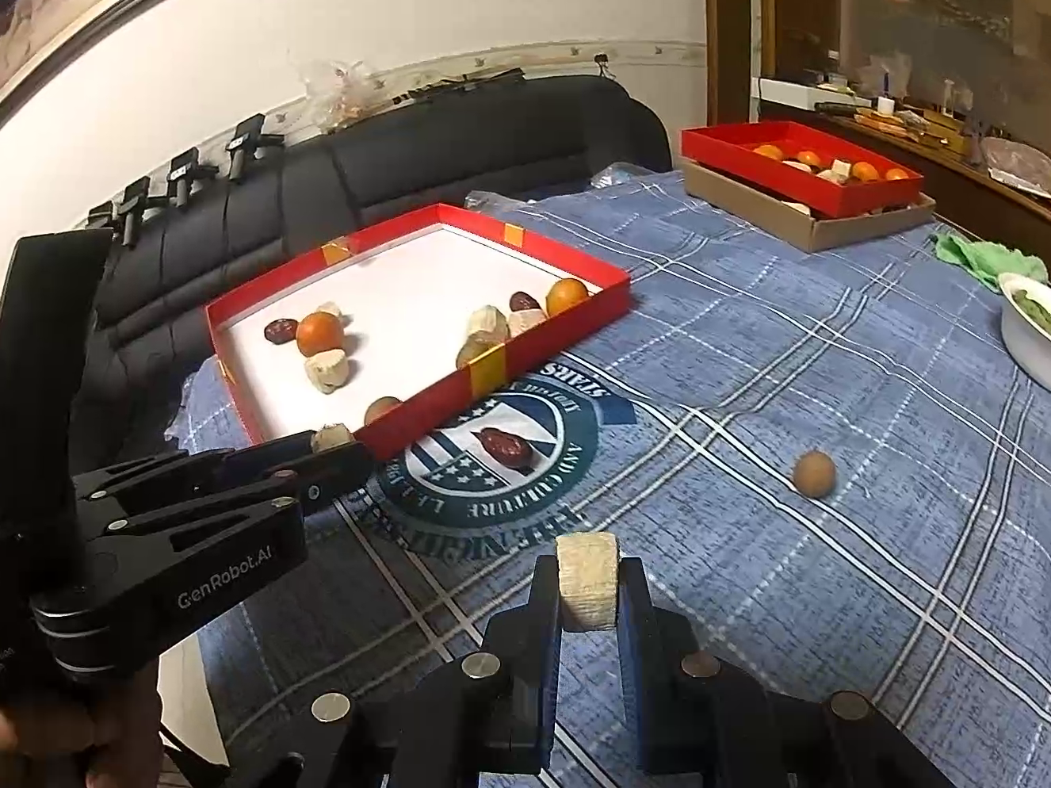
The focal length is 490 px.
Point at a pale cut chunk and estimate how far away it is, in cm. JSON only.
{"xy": [588, 591], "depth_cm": 10.7}
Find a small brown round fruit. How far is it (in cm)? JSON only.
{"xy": [815, 472], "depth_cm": 20.9}
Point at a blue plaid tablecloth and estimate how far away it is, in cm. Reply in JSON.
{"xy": [869, 575], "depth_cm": 18.7}
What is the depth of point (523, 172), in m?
1.115
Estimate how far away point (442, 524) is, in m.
0.222
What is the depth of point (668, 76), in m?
1.242
